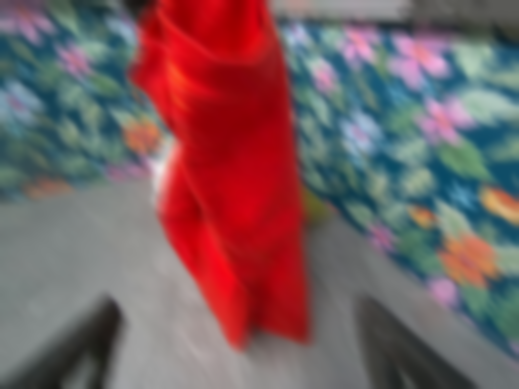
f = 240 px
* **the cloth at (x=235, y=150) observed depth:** 0.164 m
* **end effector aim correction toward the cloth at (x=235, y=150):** right 0.001 m, up 0.026 m
